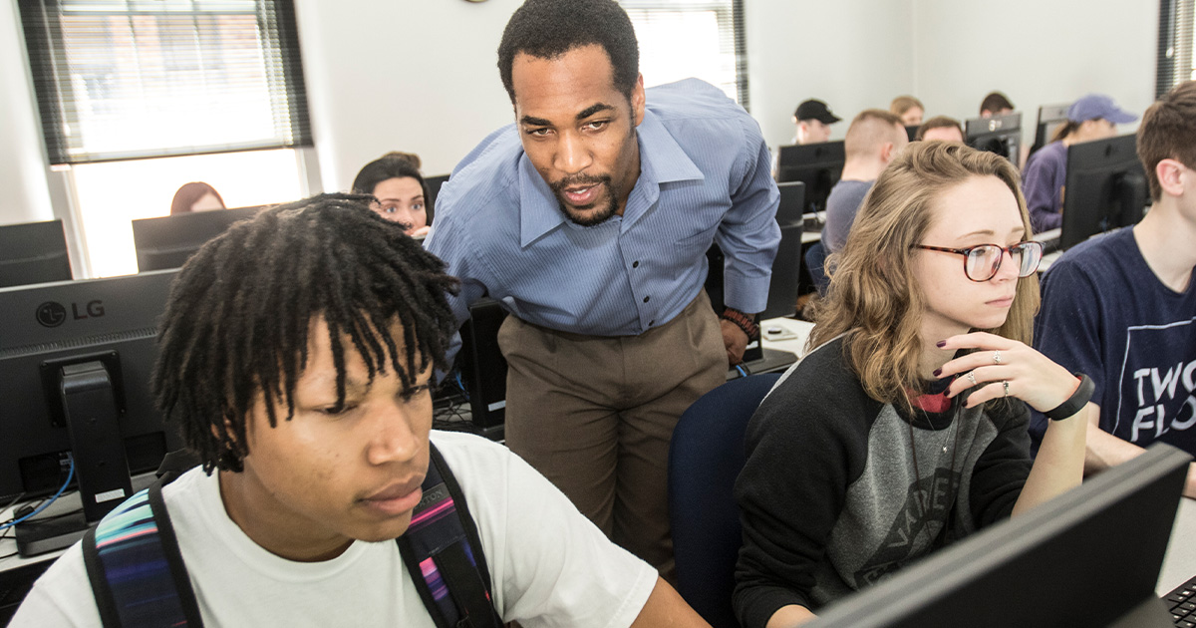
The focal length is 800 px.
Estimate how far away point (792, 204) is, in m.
2.441
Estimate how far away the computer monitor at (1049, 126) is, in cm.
540.0
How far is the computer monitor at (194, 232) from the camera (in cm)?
241.8
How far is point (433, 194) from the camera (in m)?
3.154
